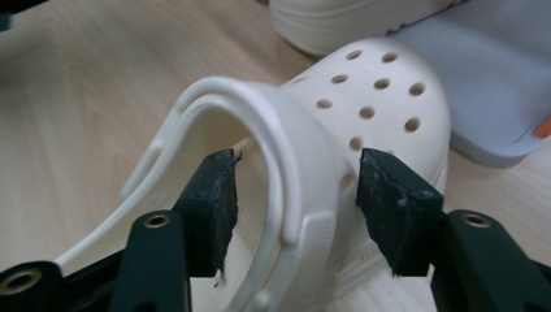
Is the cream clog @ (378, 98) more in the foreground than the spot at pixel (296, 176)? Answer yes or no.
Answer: No
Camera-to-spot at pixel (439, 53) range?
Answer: It's roughly 22.6 cm from the lens.
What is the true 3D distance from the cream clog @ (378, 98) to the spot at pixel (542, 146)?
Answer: Roughly 12.8 cm.
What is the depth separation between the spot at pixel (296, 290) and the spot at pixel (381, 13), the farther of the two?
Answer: Around 12.5 cm, I think.
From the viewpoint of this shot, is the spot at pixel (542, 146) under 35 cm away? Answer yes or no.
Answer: Yes
